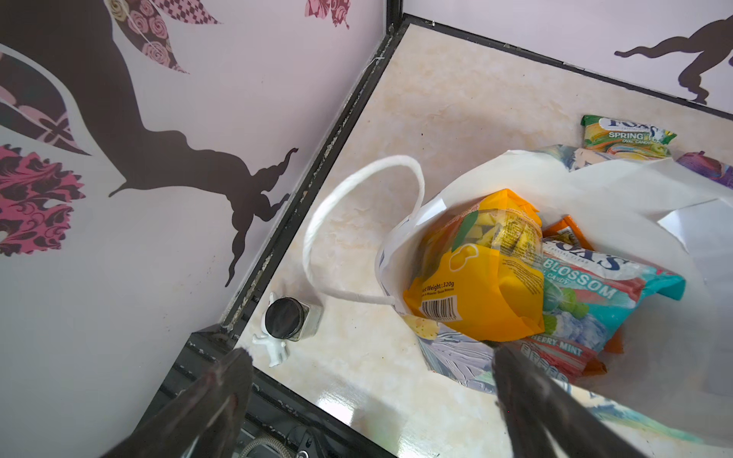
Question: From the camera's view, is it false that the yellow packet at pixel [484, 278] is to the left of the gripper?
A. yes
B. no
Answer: A

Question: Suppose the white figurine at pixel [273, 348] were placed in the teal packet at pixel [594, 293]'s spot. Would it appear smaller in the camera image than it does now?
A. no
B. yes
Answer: A

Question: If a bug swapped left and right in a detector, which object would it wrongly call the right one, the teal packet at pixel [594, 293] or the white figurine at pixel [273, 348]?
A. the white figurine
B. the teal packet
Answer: A

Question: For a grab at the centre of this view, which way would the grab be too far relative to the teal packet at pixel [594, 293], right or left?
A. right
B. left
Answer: B

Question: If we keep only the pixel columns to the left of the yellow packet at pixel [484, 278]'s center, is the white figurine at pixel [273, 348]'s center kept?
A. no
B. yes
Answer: B

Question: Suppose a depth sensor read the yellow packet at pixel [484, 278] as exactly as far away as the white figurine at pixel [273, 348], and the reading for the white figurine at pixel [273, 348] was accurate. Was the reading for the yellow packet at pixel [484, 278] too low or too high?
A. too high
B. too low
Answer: A

